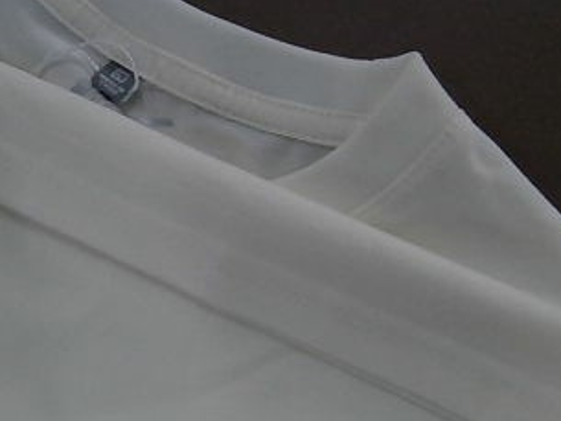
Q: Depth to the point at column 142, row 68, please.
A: I'd say 0.288m.
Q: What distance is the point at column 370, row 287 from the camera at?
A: Maybe 0.269m.
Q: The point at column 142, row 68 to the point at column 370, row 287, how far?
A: I'd say 0.106m.
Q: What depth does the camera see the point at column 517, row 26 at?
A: That's 0.272m.
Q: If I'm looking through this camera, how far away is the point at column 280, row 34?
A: 0.282m, roughly.
